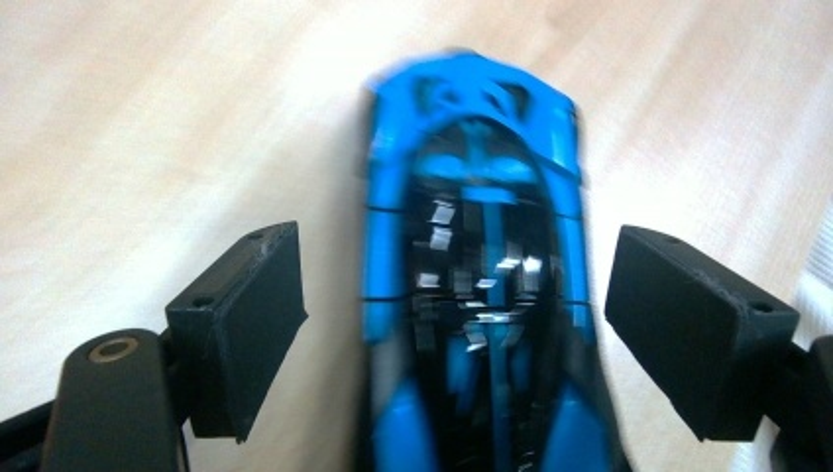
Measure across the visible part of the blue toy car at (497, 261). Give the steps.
Real size ≈ 5.1 cm
Opposite edges: (364, 261), (584, 261)
Size in the image = 584 - 364 = 220 px
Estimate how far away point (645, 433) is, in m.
0.130
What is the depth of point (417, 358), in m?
0.089
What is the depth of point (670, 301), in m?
0.078
